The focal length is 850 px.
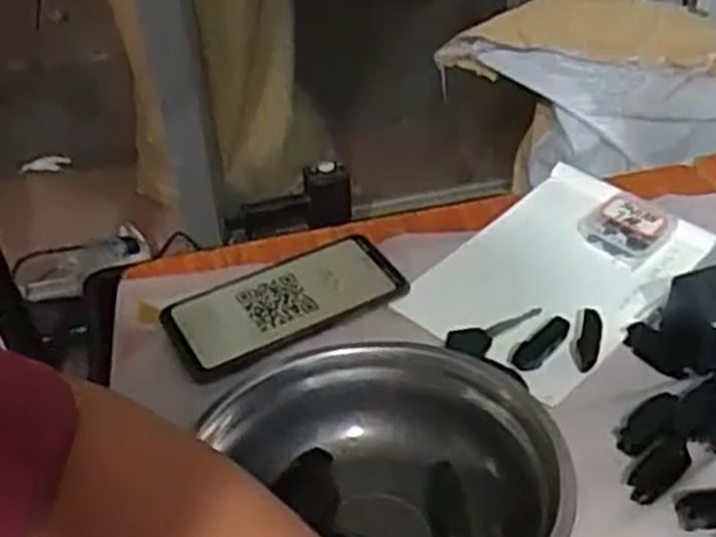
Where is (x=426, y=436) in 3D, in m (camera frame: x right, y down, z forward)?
(0.041, 0.101, 0.510)

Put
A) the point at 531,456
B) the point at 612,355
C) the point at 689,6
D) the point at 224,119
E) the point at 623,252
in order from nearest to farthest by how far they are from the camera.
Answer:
the point at 531,456 → the point at 612,355 → the point at 623,252 → the point at 689,6 → the point at 224,119

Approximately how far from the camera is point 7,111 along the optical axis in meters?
2.02

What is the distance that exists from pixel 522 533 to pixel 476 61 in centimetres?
97.3

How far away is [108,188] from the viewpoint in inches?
69.13

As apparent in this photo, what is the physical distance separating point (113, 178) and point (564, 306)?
4.428 feet

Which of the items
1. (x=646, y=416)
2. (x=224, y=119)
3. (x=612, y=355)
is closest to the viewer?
(x=646, y=416)

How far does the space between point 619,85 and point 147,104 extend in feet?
2.44

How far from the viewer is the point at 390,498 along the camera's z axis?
49.9 centimetres

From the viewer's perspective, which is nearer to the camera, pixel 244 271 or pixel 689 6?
pixel 244 271

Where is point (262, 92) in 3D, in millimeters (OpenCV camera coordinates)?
(-177, -325, 1586)

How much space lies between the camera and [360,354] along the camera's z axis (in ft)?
1.72

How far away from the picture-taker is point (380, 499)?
49.8 centimetres

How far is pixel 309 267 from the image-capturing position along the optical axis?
0.64 m

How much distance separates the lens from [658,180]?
2.382ft

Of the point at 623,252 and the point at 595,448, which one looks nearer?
the point at 595,448

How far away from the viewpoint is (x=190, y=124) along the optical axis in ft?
4.55

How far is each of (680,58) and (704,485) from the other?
85.4cm

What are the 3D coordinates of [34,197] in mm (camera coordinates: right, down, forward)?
(-642, -141, 1723)

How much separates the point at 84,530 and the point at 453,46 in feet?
3.66

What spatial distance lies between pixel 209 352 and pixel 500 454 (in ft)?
0.69

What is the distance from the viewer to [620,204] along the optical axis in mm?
657

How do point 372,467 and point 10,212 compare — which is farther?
point 10,212
